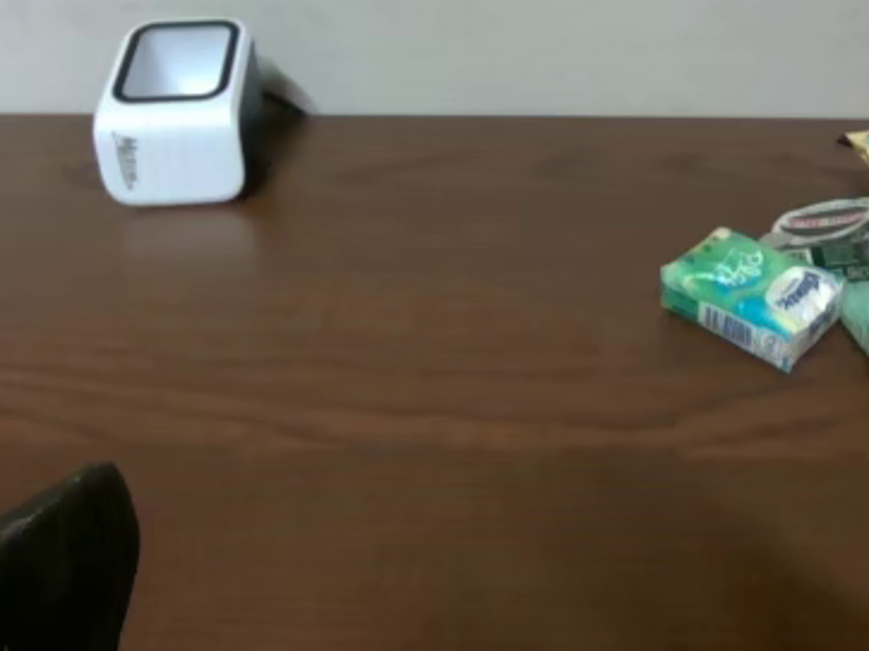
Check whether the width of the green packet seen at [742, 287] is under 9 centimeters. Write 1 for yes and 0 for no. 1
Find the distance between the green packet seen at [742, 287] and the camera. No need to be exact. 37 centimeters
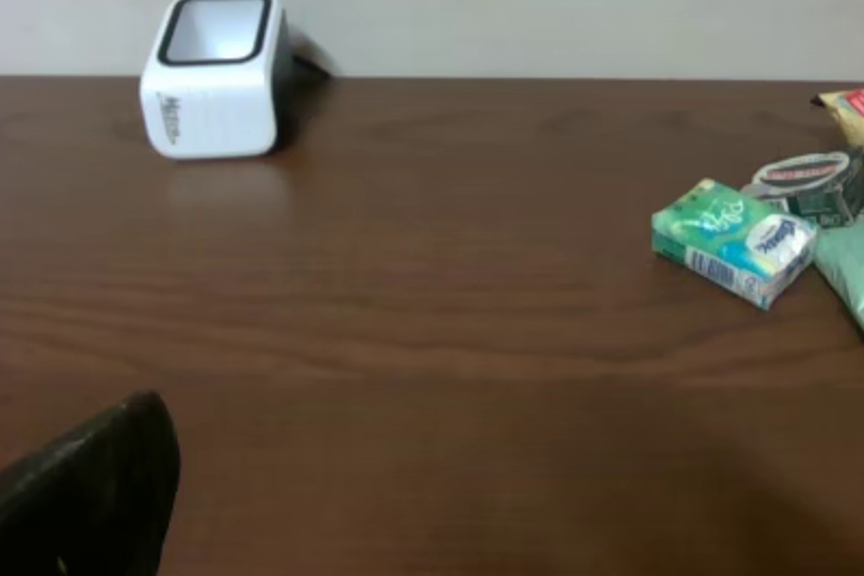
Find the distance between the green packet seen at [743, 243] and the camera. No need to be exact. 37 centimeters
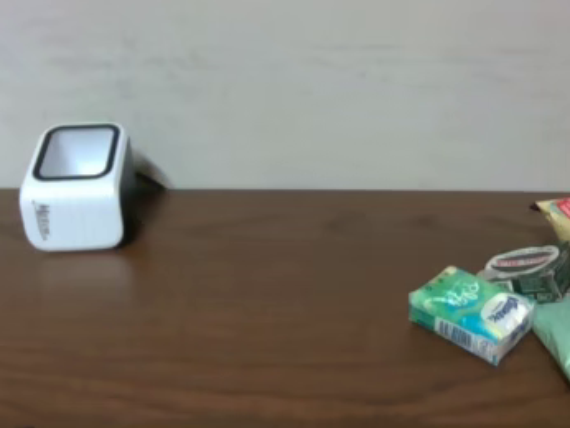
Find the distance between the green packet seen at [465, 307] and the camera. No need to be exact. 37 centimeters
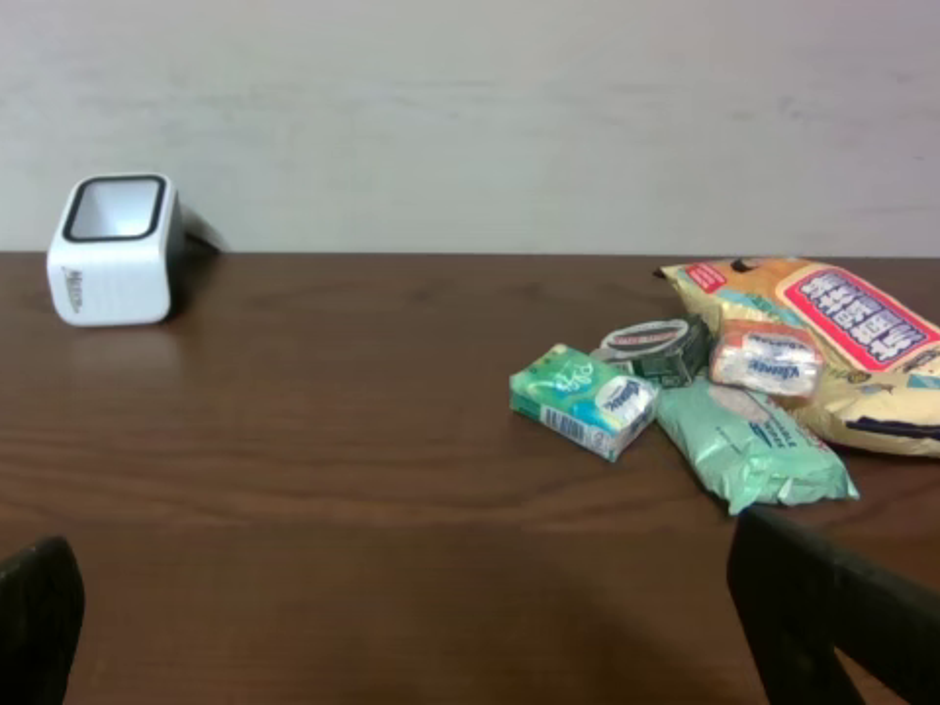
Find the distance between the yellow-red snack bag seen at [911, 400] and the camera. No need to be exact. 33 centimeters
